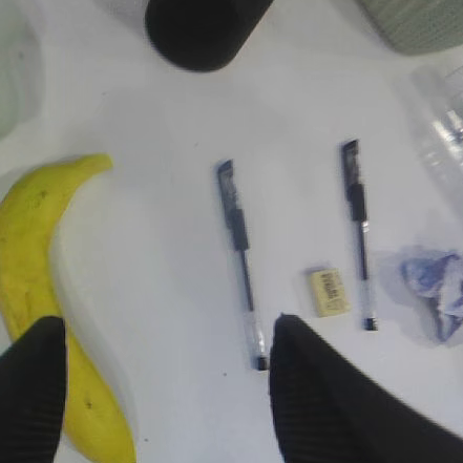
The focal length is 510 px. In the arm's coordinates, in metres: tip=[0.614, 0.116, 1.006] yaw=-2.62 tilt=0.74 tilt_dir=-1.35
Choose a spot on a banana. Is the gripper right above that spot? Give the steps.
Banana: at (35, 205)
Spot straight below the gripper: (78, 376)
Error right in the picture ~ -0.031 m
Error up in the picture ~ 0.094 m
Picture right, in the arm's axes = (cos(yaw), sin(yaw)) = (cos(-2.62), sin(-2.62)) = (-0.867, -0.498)
Picture up, in the arm's axes = (-sin(yaw), cos(yaw)) = (0.498, -0.867)
Move = error right * picture right + error up * picture up = -0.031 * (-0.867, -0.498) + 0.094 * (0.498, -0.867) = (0.074, -0.066) m
Goal = tip + move = (0.614, 0.116) + (0.074, -0.066) = (0.688, 0.050) m
Length of the move = sqrt(0.074**2 + (-0.066)**2) = 0.099 m
Lined up (within 0.02 m)? 0.099 >= 0.02, so no
